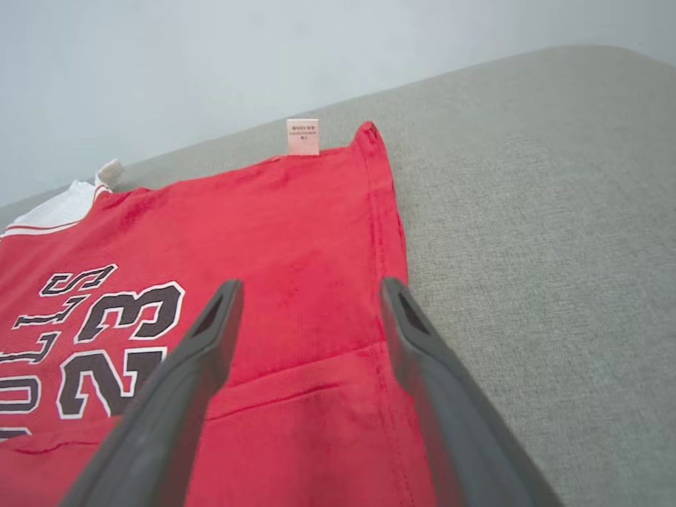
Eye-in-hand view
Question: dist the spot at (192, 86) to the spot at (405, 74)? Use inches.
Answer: They're about 14.0 inches apart.

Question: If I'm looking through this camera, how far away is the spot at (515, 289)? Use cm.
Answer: About 17.7 centimetres from the camera.

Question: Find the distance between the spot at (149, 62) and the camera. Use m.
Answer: It's roughly 0.565 metres from the lens.

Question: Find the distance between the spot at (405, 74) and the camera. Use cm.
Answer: It's 58.5 centimetres away.

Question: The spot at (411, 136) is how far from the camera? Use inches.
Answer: Depth: 11.9 inches.

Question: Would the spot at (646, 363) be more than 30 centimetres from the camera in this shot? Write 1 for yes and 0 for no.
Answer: 0

